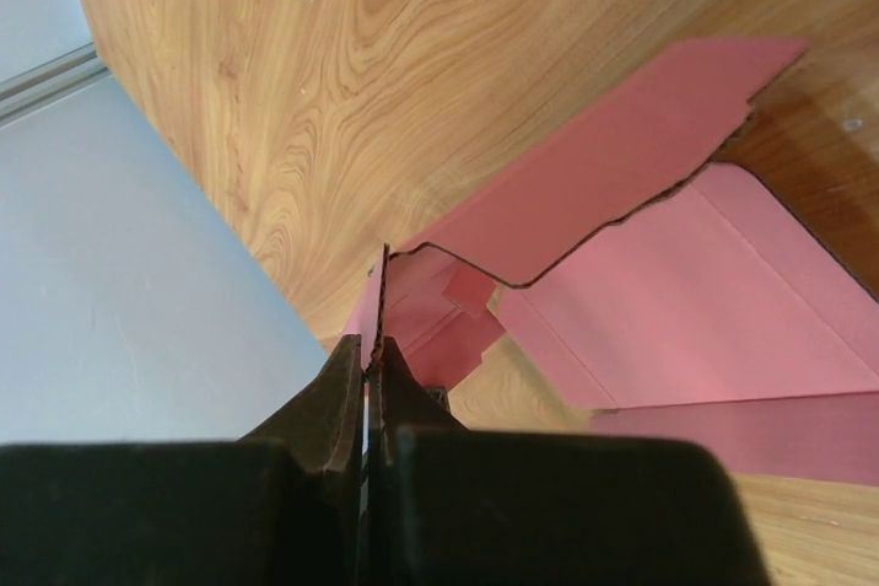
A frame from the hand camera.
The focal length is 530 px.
* **the half-open paper box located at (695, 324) offset from gripper (L/R):** Right by 0.11 metres.
* **TCP to the half-open paper box along tool axis:** 0.02 metres.
